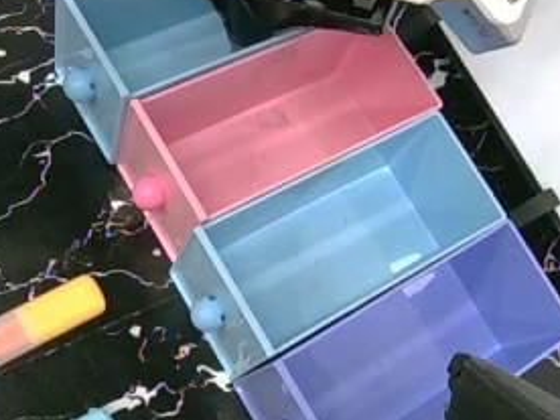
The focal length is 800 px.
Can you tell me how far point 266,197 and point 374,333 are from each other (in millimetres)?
120

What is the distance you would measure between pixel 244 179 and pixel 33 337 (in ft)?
0.533

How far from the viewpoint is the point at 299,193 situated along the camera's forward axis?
0.457 m

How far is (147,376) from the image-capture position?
0.435 meters

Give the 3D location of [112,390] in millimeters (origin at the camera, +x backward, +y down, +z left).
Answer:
(-426, 99, 92)

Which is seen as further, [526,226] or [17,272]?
[526,226]

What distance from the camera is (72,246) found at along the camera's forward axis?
17.67 inches

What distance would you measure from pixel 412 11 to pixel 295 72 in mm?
124

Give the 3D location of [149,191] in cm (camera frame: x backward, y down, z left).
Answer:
(-42.9, -1.0, 7.1)

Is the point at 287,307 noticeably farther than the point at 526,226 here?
No

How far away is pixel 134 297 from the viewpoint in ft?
1.474

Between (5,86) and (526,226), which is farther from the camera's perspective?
(526,226)

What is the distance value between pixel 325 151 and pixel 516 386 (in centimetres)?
40.2

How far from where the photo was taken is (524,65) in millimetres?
534

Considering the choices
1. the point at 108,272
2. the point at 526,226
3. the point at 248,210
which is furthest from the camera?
the point at 526,226

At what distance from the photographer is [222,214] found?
404mm

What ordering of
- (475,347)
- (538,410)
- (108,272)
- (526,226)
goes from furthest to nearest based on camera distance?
(526,226)
(475,347)
(108,272)
(538,410)

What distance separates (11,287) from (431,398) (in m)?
0.254

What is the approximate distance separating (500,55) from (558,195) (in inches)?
3.91

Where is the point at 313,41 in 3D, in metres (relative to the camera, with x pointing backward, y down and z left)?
(-0.476, -0.098, -0.019)

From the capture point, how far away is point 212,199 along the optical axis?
48.2 cm

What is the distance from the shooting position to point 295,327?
0.467m

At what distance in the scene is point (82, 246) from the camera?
1.478 ft
